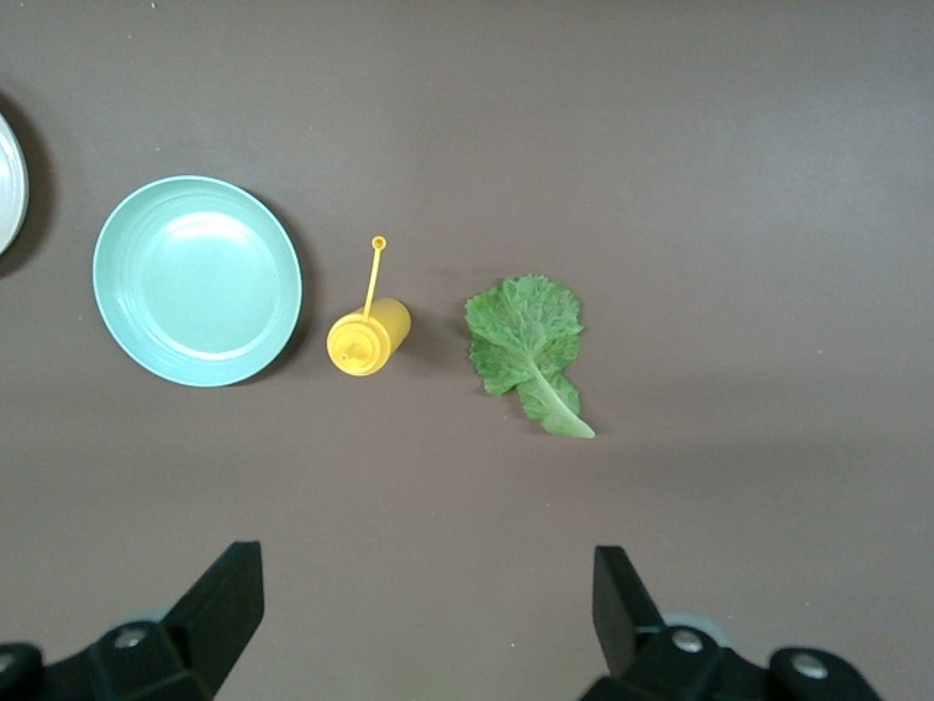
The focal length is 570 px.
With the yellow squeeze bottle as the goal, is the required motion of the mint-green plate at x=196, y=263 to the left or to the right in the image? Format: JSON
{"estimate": "right"}
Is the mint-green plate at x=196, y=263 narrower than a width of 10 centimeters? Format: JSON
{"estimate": false}
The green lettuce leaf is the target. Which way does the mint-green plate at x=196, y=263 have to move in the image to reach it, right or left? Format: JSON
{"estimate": "right"}
